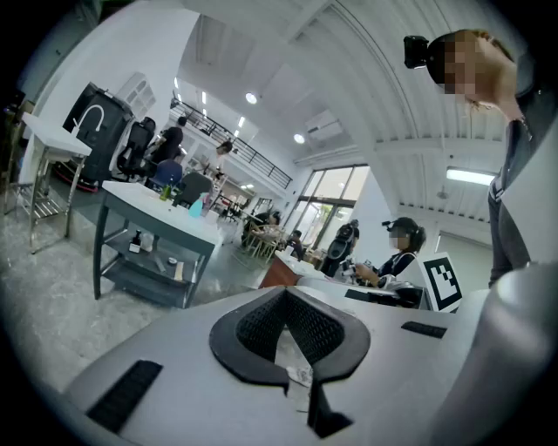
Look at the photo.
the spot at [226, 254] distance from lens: 185 cm
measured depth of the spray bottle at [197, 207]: 82 cm
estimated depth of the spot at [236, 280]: 135 cm
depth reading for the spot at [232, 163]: 567 cm
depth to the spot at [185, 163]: 469 cm
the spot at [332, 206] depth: 470 cm
